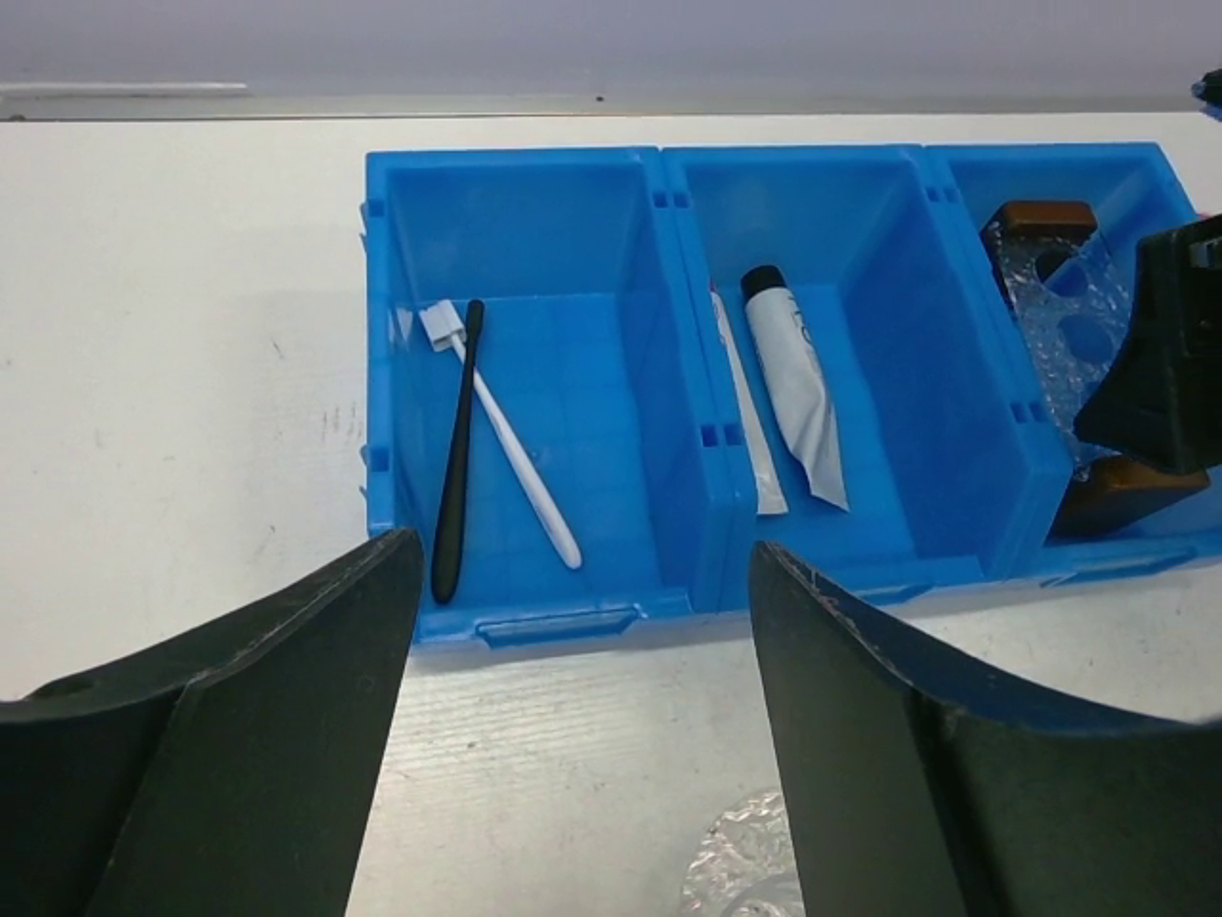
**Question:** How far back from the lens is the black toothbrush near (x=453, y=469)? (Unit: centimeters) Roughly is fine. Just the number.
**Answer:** 41

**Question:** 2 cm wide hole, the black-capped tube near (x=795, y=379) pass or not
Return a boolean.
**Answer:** false

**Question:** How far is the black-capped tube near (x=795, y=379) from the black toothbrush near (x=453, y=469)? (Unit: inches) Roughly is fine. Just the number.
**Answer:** 8

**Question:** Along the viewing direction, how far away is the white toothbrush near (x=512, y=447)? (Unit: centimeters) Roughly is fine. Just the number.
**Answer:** 42

